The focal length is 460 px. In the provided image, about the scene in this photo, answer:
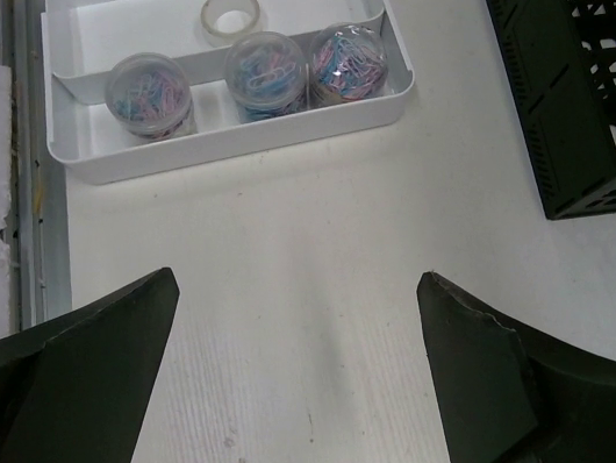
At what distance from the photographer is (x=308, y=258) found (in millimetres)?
339

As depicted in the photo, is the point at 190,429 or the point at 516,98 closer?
the point at 190,429

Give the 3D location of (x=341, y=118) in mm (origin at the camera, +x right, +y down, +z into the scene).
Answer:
(25, -85, 340)

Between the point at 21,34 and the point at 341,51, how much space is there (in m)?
0.30

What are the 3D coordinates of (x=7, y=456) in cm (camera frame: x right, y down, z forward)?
(-4.7, 3.5, 7.1)

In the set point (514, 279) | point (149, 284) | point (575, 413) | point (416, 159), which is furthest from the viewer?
point (416, 159)

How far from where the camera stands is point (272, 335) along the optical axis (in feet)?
1.06

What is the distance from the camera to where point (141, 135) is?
0.33m

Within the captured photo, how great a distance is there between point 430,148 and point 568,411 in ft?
1.05

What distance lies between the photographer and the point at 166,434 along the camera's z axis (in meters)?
0.31

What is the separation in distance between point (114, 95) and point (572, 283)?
0.36m

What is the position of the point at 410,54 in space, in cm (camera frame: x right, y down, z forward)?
(8.8, -15.2, 38.9)

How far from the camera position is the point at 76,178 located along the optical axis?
0.36 m

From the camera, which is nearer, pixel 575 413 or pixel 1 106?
pixel 575 413

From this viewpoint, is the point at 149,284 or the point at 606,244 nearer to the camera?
the point at 149,284

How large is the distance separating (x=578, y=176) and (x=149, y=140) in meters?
0.30

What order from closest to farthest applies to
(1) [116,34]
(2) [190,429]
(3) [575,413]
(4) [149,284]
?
(3) [575,413]
(4) [149,284]
(2) [190,429]
(1) [116,34]

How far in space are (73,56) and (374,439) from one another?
1.253ft

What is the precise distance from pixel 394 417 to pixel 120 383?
240 mm

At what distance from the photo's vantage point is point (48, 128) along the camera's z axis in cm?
32.4

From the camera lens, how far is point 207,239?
0.34m

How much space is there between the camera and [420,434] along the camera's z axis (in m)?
0.30

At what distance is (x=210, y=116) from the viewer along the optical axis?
0.37 m
